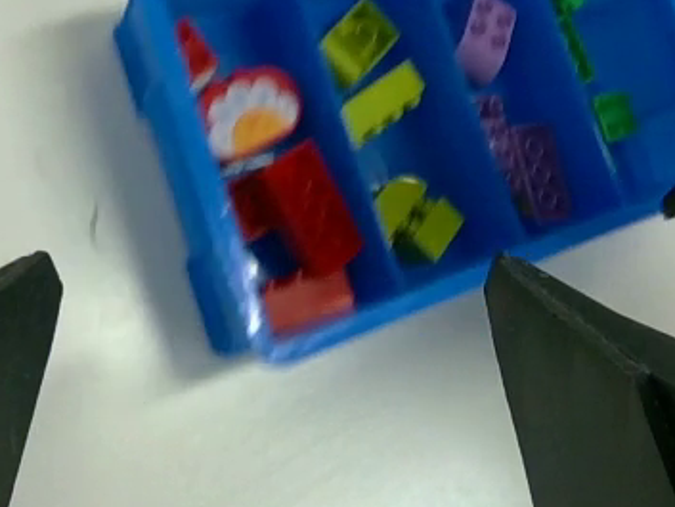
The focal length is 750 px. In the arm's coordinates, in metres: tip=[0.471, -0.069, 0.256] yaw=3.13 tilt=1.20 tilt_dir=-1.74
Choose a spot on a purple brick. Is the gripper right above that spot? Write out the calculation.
Purple brick: at (484, 41)
Going straight down, the gripper lands at: (108, 357)
Error right in the picture ≈ 0.205 m
Error up in the picture ≈ 0.186 m
Picture right, in the arm's axes = (cos(yaw), sin(yaw)) = (cos(3.13), sin(3.13)) = (-1.000, 0.012)
Picture up, in the arm's axes = (-sin(yaw), cos(yaw)) = (-0.012, -1.000)
Move = error right × picture right + error up × picture up = 0.205 × (-1.000, 0.012) + 0.186 × (-0.012, -1.000) = (-0.207, -0.184) m
Target = tip + move = (0.471, -0.069) + (-0.207, -0.184) = (0.264, -0.253) m
Distance to move = √((-0.207)² + (-0.184)²) = 0.277 m
Lined up (within 0.02 m)? 0.277 ≥ 0.02, so no
